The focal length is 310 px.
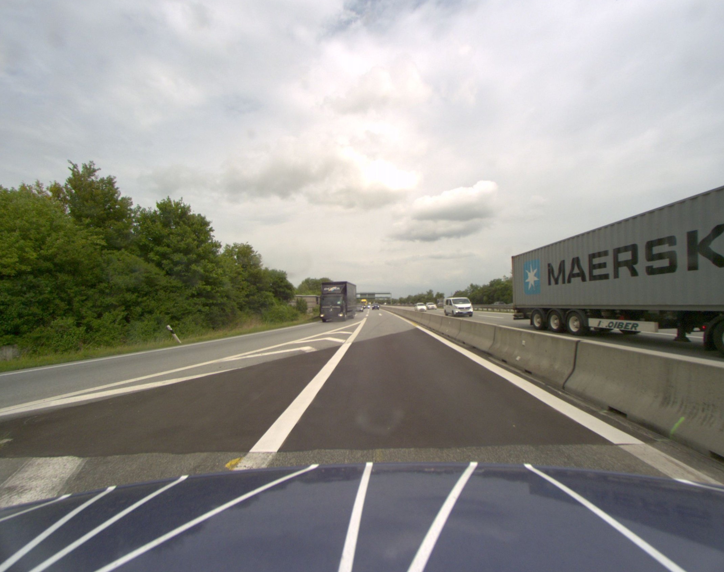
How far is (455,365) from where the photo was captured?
7567 millimetres

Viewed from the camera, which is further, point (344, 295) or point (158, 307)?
point (344, 295)

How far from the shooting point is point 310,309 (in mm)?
43485

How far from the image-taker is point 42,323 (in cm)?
1413

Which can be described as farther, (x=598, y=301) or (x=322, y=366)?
(x=598, y=301)

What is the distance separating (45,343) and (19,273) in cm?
321

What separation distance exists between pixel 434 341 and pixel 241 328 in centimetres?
1673

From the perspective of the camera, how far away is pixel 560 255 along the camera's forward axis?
12873mm

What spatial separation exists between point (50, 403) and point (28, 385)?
10.2 ft

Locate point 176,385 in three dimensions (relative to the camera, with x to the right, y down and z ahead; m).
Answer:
(-4.17, 2.25, 6.91)

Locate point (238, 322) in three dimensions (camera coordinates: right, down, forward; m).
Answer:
(-9.41, 2.83, 23.68)

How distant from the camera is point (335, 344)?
12776mm

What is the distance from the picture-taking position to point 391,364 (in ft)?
26.6

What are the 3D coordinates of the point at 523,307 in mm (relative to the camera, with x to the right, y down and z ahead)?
(8575, 1173, 16018)

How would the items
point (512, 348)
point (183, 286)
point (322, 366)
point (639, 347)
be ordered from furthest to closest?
point (183, 286) > point (639, 347) > point (322, 366) > point (512, 348)

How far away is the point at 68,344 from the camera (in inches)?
532

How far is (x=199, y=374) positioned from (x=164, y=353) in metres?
6.25

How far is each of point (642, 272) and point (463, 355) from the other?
5857mm

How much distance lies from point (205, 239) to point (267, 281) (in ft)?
33.3

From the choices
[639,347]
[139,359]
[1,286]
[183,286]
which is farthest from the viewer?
[183,286]

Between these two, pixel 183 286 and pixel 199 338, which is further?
pixel 183 286

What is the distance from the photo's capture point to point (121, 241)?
1915 centimetres

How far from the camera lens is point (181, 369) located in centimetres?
889
